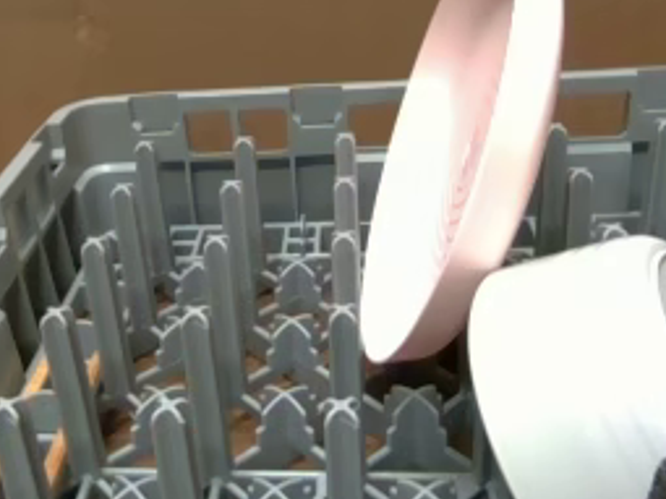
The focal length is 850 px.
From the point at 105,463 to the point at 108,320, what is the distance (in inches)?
2.43

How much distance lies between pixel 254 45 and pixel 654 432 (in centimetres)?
42.9

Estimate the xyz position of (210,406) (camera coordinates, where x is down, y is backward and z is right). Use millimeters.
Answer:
(59, -324, -47)

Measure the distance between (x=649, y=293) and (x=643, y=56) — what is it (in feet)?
1.35

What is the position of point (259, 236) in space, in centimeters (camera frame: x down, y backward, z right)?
(-0.8, -47.9, -4.2)

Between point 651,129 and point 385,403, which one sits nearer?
point 385,403

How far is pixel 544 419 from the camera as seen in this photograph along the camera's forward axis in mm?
219

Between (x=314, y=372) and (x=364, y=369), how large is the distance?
0.077ft

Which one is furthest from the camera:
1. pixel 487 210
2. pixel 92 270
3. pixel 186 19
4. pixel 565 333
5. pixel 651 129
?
pixel 186 19

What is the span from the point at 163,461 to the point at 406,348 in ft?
0.31

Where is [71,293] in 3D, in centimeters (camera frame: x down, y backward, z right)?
(2.4, -44.5, -14.0)

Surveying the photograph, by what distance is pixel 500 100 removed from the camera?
0.26 meters

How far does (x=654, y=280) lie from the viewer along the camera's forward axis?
237mm

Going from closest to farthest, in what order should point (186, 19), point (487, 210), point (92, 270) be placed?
1. point (487, 210)
2. point (92, 270)
3. point (186, 19)

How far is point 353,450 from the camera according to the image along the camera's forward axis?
252mm

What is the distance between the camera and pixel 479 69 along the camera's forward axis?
1.268 feet

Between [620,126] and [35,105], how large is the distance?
388 millimetres

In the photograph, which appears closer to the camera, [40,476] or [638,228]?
[40,476]

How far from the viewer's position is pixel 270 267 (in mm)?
470

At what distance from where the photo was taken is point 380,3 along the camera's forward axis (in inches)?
22.33

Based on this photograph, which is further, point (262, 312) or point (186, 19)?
point (186, 19)

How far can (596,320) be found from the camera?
0.751 feet

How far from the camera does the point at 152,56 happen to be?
57.5cm
